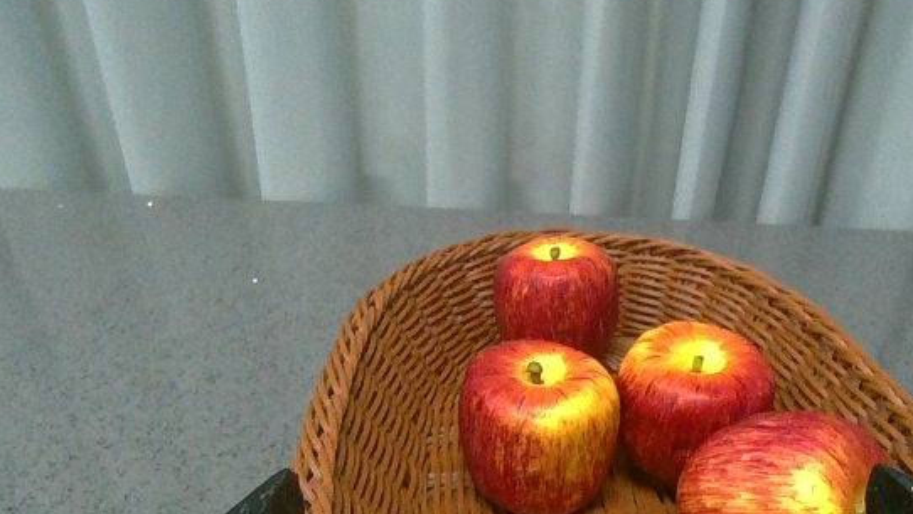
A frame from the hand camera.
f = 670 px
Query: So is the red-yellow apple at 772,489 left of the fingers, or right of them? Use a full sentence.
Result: In the photo, the red-yellow apple at 772,489 is found to the right of the gripper.
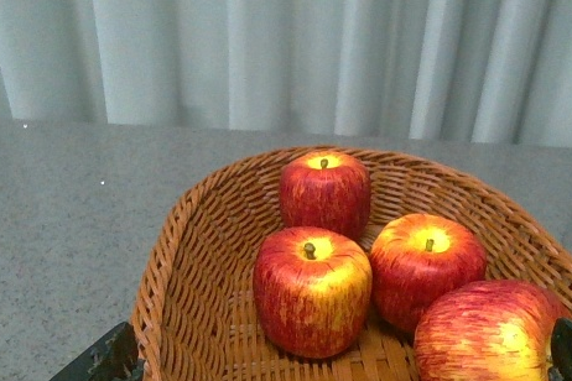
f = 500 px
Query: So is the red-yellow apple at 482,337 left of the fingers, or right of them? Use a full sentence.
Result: In the photo, the red-yellow apple at 482,337 is found to the right of the gripper.
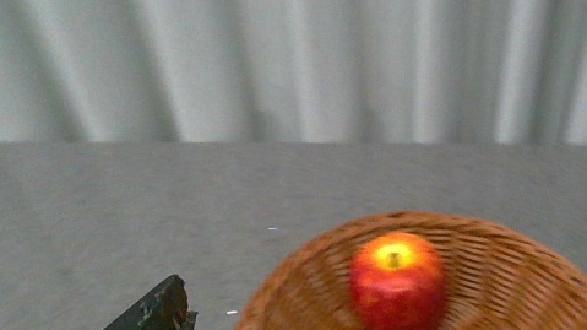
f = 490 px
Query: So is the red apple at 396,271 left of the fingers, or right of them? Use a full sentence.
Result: In the photo, the red apple at 396,271 is found to the right of the gripper.
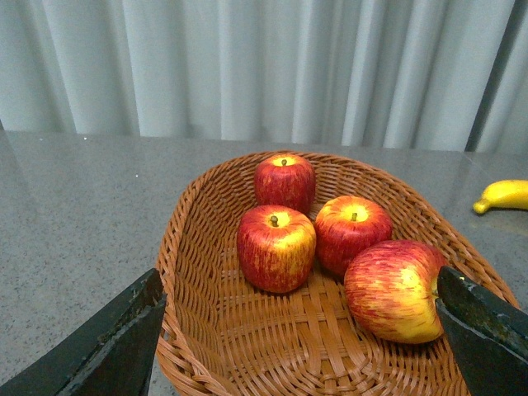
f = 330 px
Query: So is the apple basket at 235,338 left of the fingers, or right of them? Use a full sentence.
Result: In the photo, the apple basket at 235,338 is found to the left of the gripper.
